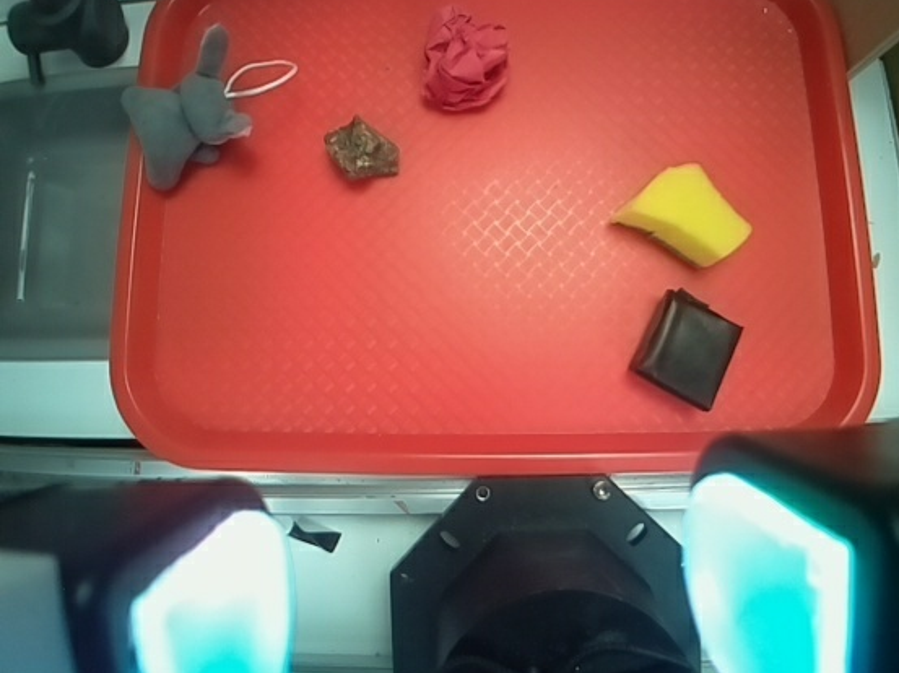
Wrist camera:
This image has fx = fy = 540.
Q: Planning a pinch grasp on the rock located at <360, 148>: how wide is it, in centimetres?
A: 3.0 centimetres
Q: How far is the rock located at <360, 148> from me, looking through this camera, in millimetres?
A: 269 millimetres
